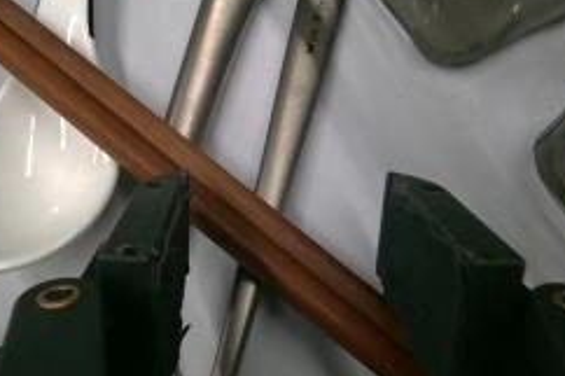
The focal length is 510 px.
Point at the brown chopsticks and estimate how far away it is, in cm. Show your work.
Pixel: (127, 134)
Opposite edges: (203, 230), (242, 183)
Apparent size = √((242 - 203)² + (230 - 183)²) = 61 px
True size ≈ 1.3 cm
Depth = focal length × true size / apparent size = 510 × 1.3 / 61 = 10.9 cm
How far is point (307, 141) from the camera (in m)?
0.129
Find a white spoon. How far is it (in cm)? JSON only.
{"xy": [15, 178], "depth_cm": 12.4}
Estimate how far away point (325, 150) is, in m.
0.127
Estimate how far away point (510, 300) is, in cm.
6.5
